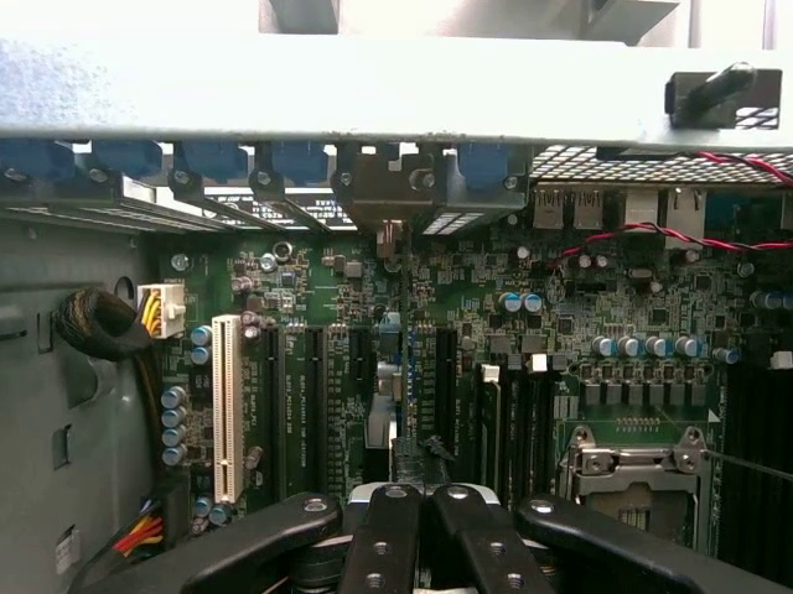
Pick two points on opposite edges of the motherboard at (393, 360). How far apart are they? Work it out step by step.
True span ≈ 27.2 cm
Opposite edges: (164, 350), (726, 376)
Apparent span = √((726 - 164)² + (376 - 350)²) = 563 px
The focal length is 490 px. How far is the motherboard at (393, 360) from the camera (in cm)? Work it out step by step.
Depth = focal length · true span / apparent span = 490 · 27.2 / 563 = 23.7 cm
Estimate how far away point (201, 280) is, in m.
0.229
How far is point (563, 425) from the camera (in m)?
0.237
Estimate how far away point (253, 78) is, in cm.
7.8
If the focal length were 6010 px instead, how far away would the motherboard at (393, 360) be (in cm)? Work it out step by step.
Depth = focal length · true span / apparent span = 6010 · 27.2 / 563 = 290.4 cm
